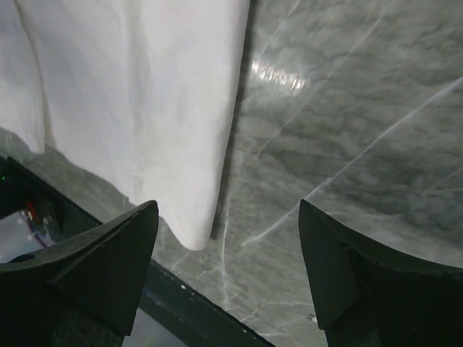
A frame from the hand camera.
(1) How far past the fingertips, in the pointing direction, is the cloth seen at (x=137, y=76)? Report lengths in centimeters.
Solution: 9.7 cm
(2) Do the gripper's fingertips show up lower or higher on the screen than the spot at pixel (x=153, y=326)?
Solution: higher
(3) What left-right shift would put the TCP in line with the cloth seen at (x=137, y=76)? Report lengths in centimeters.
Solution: 6.5 cm to the left
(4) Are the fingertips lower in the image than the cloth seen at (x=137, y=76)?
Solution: yes
